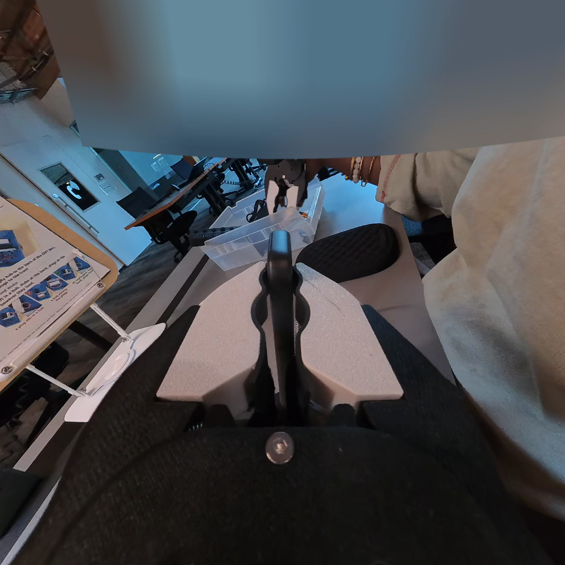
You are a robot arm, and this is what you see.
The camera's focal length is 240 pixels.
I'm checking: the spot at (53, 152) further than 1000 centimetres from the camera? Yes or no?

No.

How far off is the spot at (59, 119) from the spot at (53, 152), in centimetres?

The actual distance between the spot at (53, 152) and the spot at (59, 119) is close to 74.2 centimetres.

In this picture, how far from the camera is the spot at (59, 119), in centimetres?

Looking through the camera, the spot at (59, 119) is about 441.7 centimetres away.

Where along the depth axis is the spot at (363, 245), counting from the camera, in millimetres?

From the viewpoint of this photo, the spot at (363, 245) is 401 millimetres away.

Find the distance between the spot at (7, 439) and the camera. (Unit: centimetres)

The spot at (7, 439) is at a depth of 201.9 centimetres.

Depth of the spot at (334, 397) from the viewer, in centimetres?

From the viewpoint of this photo, the spot at (334, 397) is 6.5 centimetres away.

